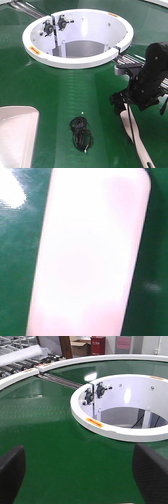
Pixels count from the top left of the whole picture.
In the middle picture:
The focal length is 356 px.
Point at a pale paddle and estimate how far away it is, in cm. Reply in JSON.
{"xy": [84, 288], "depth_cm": 14.1}
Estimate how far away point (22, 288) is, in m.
0.203
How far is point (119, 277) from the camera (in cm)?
14.0
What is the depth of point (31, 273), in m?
0.200
